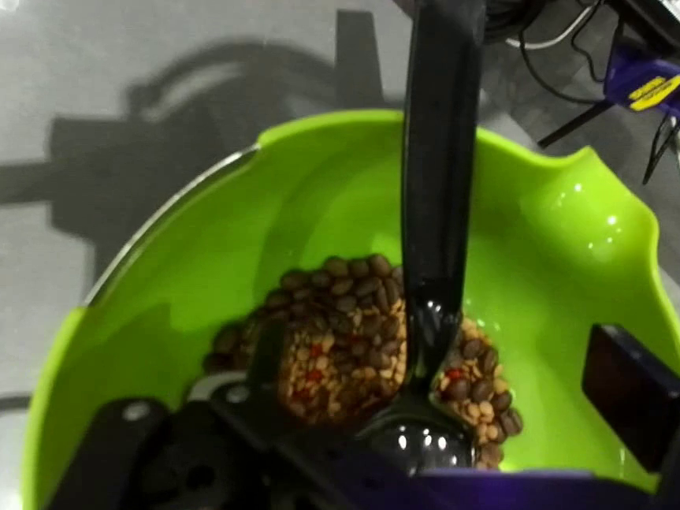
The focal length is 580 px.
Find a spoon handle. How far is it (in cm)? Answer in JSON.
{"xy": [447, 32], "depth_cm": 14.2}
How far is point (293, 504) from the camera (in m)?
0.09
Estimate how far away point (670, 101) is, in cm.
51.8
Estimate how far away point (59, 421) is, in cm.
13.6
